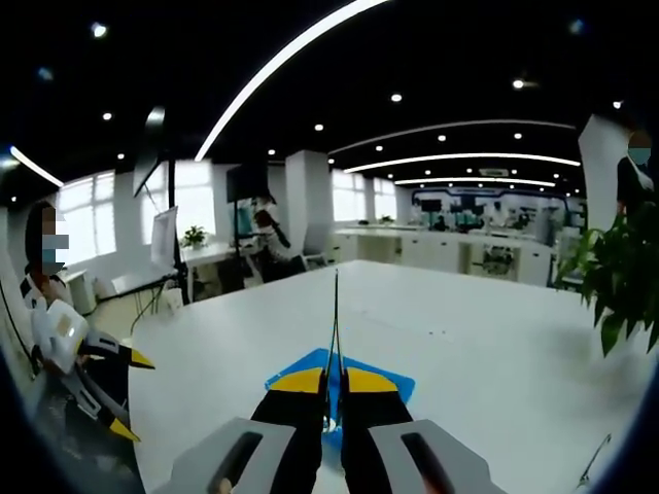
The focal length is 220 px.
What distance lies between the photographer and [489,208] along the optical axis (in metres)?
4.162

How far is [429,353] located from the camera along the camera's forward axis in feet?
1.204

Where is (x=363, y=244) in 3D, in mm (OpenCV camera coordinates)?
(511, -319, 3430)

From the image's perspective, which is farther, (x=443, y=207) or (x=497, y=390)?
(x=443, y=207)

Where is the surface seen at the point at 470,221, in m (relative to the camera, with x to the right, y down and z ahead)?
(3.311, -1.026, 4.403)

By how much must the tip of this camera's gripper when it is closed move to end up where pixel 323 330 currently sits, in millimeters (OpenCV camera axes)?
(-23, 93, 368)

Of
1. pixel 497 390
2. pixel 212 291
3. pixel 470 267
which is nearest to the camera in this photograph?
pixel 497 390

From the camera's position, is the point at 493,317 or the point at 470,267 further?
the point at 470,267

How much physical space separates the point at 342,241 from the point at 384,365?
323.5 cm

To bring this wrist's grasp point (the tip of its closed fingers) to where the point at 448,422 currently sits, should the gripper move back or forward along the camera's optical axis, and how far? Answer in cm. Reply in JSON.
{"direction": "forward", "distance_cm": 7.7}

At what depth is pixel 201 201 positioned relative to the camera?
3.763 metres

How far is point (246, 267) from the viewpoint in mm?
2361

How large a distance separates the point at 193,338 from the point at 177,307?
0.178 m

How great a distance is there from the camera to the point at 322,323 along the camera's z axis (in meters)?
0.528

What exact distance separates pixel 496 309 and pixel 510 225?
472.8cm

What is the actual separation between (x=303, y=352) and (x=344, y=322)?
0.501 feet

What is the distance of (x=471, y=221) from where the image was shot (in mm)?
4387

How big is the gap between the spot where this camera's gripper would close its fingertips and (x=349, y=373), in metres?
0.032

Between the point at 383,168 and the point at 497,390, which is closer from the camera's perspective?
the point at 497,390

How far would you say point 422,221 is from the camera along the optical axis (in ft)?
16.990

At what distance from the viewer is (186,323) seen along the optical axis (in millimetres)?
510

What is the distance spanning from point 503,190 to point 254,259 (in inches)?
217.35

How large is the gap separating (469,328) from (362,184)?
17.473 feet

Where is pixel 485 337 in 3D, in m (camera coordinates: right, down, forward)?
(0.343, 0.162, 0.379)

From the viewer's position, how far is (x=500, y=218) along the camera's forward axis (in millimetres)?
3925

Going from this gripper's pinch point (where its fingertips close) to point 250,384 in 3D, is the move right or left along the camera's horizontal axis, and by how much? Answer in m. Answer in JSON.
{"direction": "left", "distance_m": 0.140}

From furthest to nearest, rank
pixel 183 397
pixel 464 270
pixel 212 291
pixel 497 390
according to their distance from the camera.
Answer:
pixel 464 270 → pixel 212 291 → pixel 183 397 → pixel 497 390
